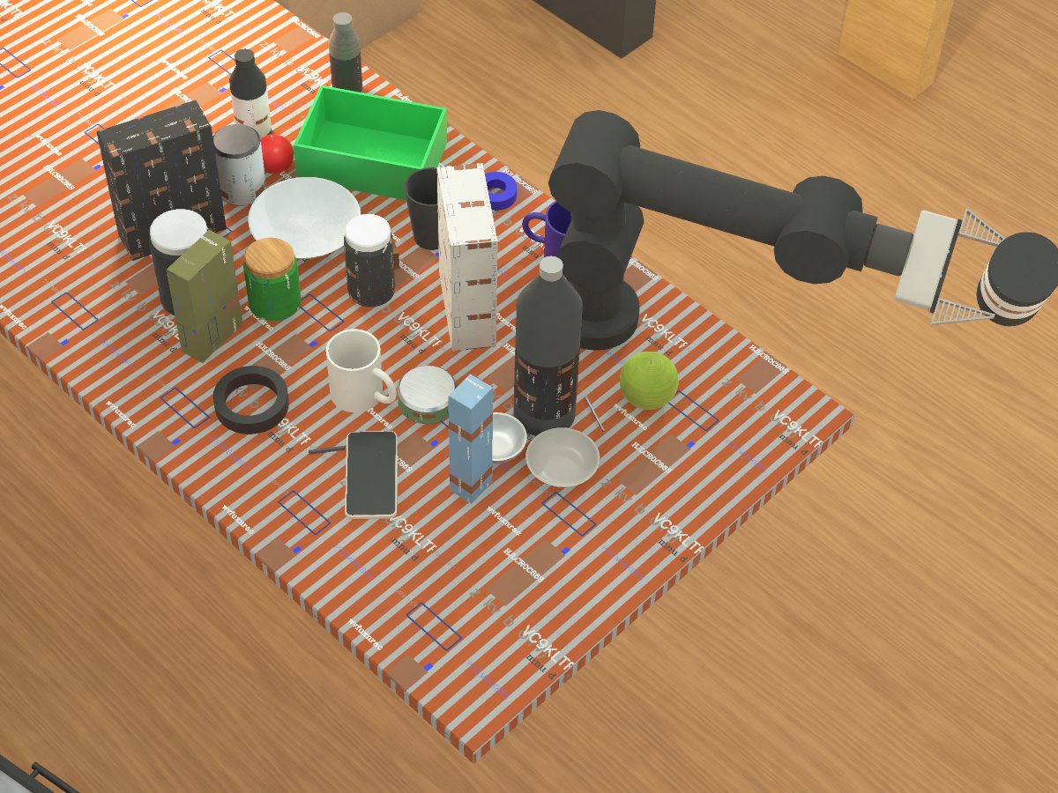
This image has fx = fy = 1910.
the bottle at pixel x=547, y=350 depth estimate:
2.5 m
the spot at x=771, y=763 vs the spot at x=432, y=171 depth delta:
0.5 m
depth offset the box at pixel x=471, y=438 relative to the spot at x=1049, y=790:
-0.8 m
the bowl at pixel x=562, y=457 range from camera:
2.7 m
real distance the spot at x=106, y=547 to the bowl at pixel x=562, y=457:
1.3 m
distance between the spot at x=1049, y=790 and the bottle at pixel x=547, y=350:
1.4 m
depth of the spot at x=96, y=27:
3.2 m
